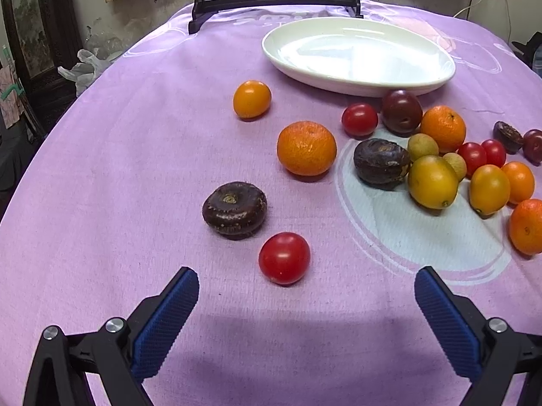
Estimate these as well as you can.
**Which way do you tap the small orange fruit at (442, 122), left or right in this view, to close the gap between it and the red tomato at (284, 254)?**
left

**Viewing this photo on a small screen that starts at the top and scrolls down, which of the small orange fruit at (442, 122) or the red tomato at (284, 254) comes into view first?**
the small orange fruit

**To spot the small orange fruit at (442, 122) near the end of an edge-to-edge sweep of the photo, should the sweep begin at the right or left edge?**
left

